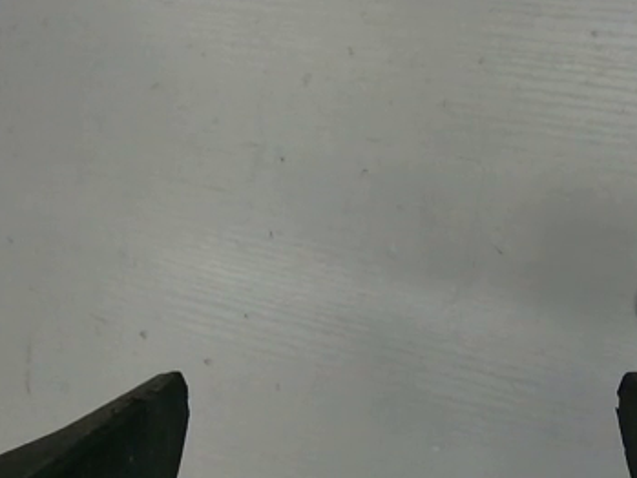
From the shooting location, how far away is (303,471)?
0.980 feet

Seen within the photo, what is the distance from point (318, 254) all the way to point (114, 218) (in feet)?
0.302

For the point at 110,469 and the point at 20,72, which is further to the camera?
the point at 20,72

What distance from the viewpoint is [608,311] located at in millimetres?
248

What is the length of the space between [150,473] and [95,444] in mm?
24

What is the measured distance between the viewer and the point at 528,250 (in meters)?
0.257

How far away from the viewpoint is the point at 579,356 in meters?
0.254

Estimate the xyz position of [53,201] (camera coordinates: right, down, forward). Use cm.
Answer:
(-11.3, -1.6, 32.5)

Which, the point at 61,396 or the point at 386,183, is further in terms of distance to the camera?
the point at 61,396

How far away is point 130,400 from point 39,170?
221 millimetres

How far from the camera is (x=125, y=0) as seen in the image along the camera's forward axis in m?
0.302

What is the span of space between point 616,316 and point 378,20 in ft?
0.454

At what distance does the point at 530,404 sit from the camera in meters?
0.262

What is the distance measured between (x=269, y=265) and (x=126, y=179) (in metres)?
0.071

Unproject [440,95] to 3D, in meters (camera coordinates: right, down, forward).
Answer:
(0.045, -0.052, 0.262)

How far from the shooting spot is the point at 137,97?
30.5 cm

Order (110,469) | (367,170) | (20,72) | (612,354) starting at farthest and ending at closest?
(20,72), (367,170), (612,354), (110,469)

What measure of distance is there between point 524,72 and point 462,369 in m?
0.112

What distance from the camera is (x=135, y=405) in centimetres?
12.8

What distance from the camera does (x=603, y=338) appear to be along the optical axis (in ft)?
0.820

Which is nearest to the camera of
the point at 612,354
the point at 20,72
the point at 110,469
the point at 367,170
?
the point at 110,469

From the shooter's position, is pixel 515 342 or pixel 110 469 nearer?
pixel 110 469

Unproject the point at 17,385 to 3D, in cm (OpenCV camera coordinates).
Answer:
(-13.7, 6.8, 34.5)
